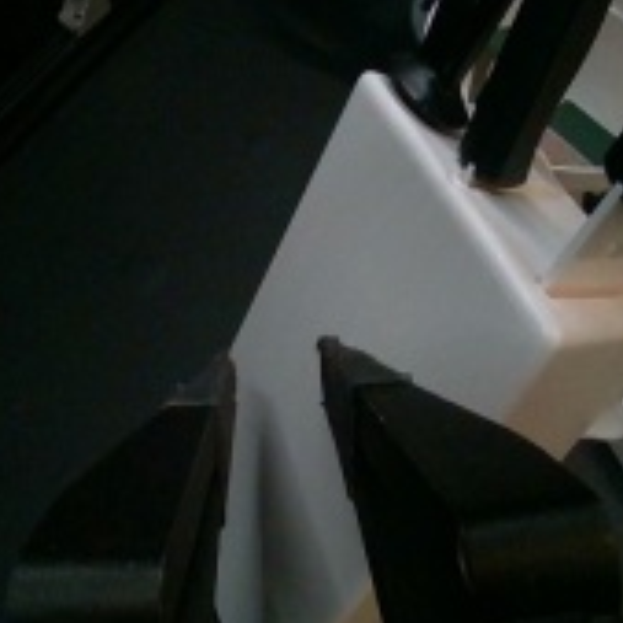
Need depth of the point at (x=38, y=326) from the camera.
A) 17 cm
B) 27 cm

B)

Judging from the image, how far is the point at (x=152, y=57) from the point at (x=38, y=326)?
A) 49 cm
B) 27 cm
C) 15 cm

C)

what's the real distance the point at (x=57, y=388) to the point at (x=300, y=112)
A) 27 cm
B) 17 cm

B)

How far does the point at (x=167, y=164) lie from the point of view of this shot?
A) 22 cm
B) 31 cm
C) 16 cm
D) 11 cm

B)

how far away is the point at (x=300, y=112) from the camera in this shot
A) 33 cm
B) 60 cm

A)

Which is closest to the camera between the point at (x=152, y=57) and the point at (x=1, y=462)?
A) the point at (x=152, y=57)
B) the point at (x=1, y=462)

B)

